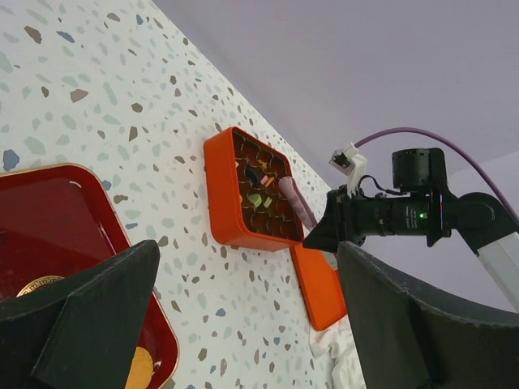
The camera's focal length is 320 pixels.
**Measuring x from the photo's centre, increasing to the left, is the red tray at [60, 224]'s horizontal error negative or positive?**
positive

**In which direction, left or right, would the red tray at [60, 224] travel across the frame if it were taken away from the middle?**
left

